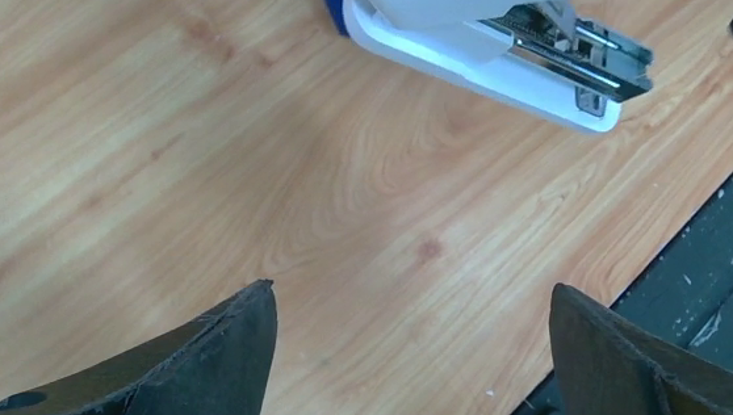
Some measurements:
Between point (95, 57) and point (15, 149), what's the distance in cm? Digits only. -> 5.9
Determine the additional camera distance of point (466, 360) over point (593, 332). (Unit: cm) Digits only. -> 23.1
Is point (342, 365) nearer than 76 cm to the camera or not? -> yes
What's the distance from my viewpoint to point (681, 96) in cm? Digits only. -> 39.6
